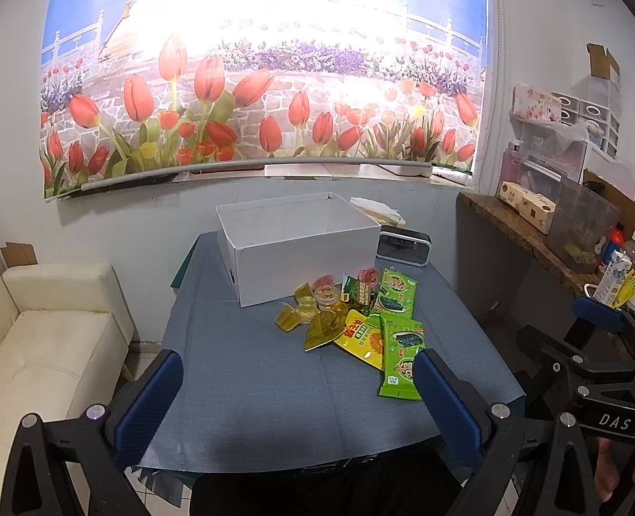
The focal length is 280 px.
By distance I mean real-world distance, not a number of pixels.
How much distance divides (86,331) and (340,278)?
837 millimetres

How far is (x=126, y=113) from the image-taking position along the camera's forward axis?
1.748 ft

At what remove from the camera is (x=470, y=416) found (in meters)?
0.07

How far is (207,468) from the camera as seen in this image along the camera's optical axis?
238mm

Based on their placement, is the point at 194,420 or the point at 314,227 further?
the point at 314,227

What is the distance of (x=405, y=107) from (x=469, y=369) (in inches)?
28.64

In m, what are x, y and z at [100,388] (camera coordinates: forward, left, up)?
(0.597, 0.665, -0.399)

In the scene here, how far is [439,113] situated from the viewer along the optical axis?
0.77 meters

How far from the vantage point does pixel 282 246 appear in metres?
0.45

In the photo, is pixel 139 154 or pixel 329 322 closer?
pixel 329 322

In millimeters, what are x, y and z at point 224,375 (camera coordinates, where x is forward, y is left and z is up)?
(356, 131, -167)

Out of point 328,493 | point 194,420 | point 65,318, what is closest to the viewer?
point 194,420

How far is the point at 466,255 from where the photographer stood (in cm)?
105.2

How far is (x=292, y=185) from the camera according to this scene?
0.79 metres

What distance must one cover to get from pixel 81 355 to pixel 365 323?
2.716ft

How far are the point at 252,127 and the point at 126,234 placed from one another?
52.5cm

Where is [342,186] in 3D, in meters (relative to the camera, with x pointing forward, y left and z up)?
(0.818, -0.075, 0.216)

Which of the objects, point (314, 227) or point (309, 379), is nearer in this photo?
point (309, 379)

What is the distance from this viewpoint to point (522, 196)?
726 mm

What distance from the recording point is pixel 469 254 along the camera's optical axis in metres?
1.05

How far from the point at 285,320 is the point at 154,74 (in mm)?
674

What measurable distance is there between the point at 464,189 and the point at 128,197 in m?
1.13

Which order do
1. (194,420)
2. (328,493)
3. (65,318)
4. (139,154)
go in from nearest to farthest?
(194,420)
(328,493)
(139,154)
(65,318)
